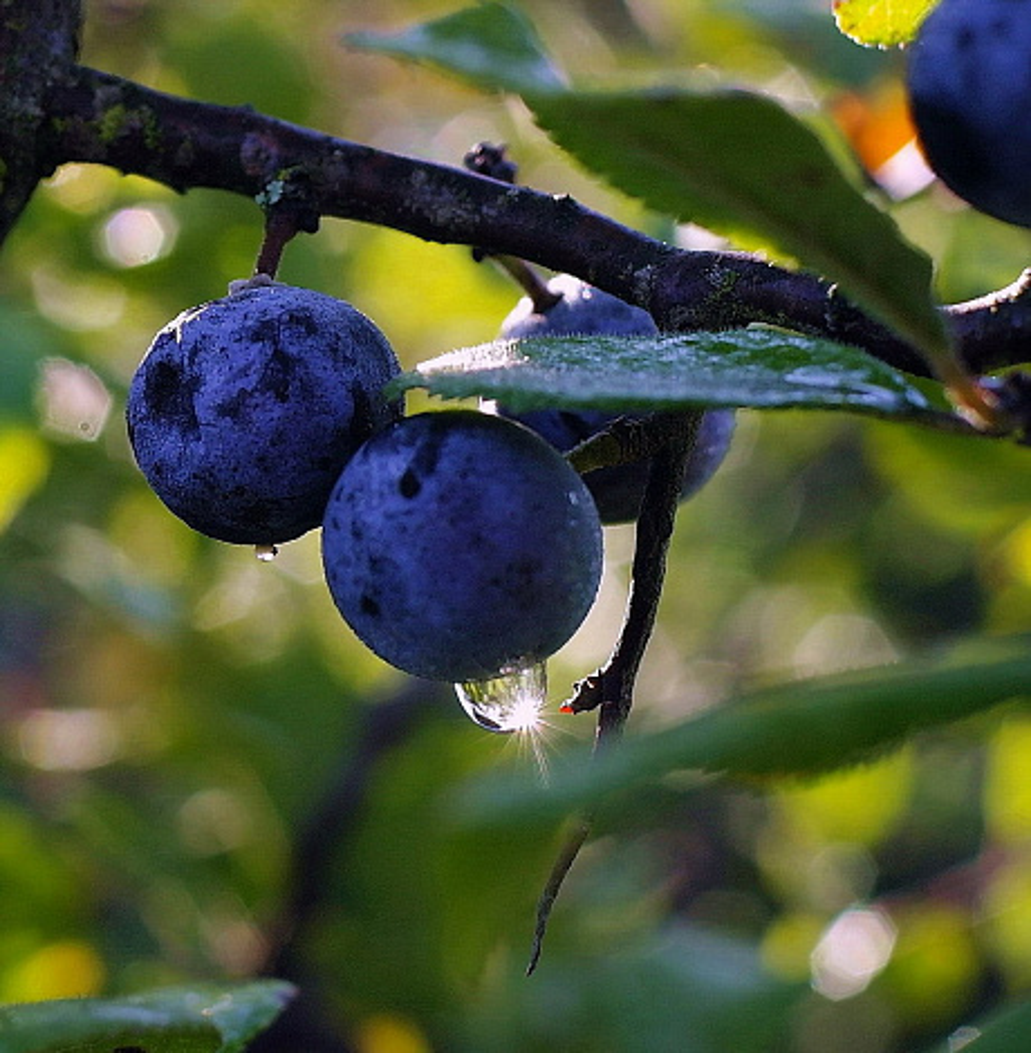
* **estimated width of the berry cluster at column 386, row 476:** 2.2 cm
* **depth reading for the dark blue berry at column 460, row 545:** 9.2 cm
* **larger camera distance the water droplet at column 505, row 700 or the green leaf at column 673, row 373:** the water droplet
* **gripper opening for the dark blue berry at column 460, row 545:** 1.2 cm
